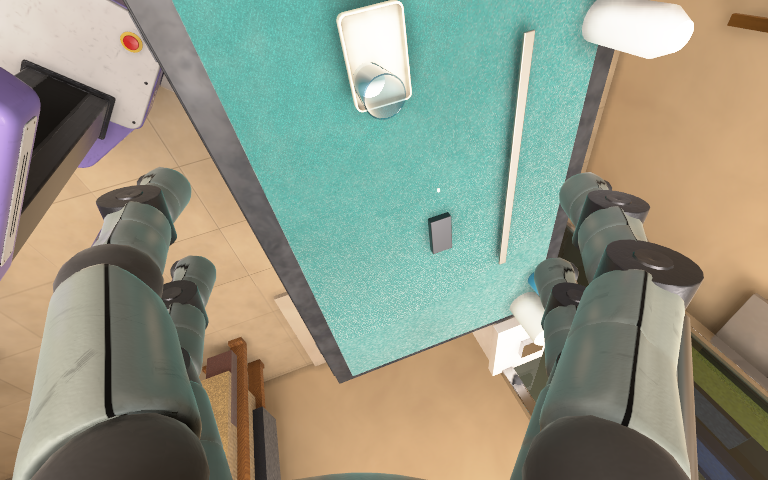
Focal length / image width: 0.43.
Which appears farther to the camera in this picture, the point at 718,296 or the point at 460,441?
the point at 460,441

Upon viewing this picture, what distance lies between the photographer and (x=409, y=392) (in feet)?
7.40

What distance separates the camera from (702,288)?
165.4 cm

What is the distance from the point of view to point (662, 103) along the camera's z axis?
155.1 cm

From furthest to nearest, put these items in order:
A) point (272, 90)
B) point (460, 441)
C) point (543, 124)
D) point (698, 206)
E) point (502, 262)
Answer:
point (460, 441) → point (698, 206) → point (502, 262) → point (543, 124) → point (272, 90)

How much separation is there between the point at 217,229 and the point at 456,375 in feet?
5.60

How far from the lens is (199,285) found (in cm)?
12.9

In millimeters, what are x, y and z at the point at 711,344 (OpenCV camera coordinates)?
(1404, 448, 1490)

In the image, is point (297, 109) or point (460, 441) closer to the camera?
point (297, 109)

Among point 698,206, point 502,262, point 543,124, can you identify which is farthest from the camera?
point 698,206

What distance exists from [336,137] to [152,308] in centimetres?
55.4

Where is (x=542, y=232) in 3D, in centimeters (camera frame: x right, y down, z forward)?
(42.5, -2.0, 93.1)

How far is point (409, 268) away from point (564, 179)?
42.5 centimetres

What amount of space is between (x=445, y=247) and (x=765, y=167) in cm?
136.1

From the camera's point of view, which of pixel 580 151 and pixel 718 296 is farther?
pixel 718 296

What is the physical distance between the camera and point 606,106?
183.3 cm

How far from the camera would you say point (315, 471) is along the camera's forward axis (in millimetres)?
2015

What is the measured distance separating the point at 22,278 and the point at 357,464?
1856 millimetres

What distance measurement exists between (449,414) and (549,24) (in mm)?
2108

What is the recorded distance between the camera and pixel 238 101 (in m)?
0.50

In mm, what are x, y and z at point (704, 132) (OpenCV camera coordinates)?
(1317, -442, 1428)

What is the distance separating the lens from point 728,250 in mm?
1487

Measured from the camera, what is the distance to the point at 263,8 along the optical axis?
44.5cm
